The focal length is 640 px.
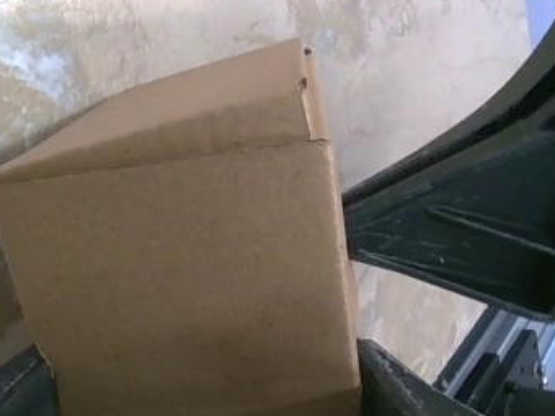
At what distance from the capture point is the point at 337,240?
0.372 feet

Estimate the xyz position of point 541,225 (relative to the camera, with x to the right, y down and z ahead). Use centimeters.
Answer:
(8.6, 0.6, 21.1)

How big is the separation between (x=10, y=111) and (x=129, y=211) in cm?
8.9

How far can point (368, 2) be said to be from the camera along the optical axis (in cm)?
35.9

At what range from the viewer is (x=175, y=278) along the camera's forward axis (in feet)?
0.380

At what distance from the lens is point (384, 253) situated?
0.704 ft

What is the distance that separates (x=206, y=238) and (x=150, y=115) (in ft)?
0.103

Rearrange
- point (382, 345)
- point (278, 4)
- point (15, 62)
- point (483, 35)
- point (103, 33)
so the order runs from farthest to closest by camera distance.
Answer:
1. point (483, 35)
2. point (382, 345)
3. point (278, 4)
4. point (103, 33)
5. point (15, 62)

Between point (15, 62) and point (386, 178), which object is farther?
point (386, 178)

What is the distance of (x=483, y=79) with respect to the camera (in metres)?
0.506

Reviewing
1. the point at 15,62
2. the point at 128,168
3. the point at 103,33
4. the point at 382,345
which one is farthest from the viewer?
the point at 382,345

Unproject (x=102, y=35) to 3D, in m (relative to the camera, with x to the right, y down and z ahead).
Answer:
(-0.058, -0.057, 0.209)

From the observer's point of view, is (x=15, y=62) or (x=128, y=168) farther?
(x=15, y=62)

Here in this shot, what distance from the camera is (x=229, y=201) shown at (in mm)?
111

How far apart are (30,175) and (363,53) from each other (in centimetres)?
26.5

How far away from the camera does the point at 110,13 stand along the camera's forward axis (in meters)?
0.212

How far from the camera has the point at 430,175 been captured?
211 millimetres

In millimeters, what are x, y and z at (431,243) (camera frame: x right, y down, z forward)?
(51, 12, 214)

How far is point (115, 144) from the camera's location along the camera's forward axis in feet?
0.377

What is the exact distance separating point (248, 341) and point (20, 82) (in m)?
0.114

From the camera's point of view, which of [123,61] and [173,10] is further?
[173,10]

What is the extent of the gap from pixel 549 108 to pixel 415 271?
2.61 inches

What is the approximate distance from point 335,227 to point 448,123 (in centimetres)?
35.4
